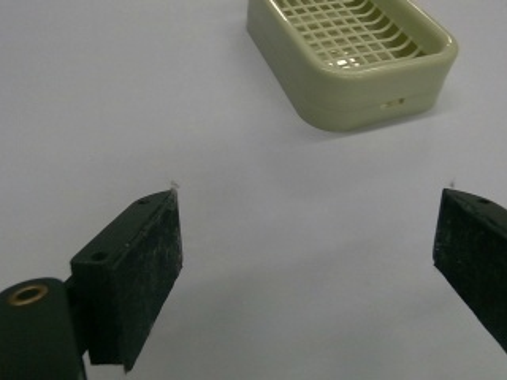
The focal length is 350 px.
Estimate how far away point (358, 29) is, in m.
0.21
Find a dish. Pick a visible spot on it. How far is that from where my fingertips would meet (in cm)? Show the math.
Where the fingertips would meet: at (302, 213), depth ≈ 11.4 cm
Dish: at (352, 54), depth ≈ 19.7 cm
Ahead = object depth - fingertip depth = 19.7 - 11.4 = 8.3 cm
Right of the fingertips ≈ 3.6 cm
Down from the fingertips ≈ -8.5 cm
Straight-line distance = √(ahead² + right² + down²) = √(8.3² + 3.6² + (-8.5)²) = 12.4 cm
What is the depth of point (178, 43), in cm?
22.2
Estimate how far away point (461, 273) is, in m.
0.09
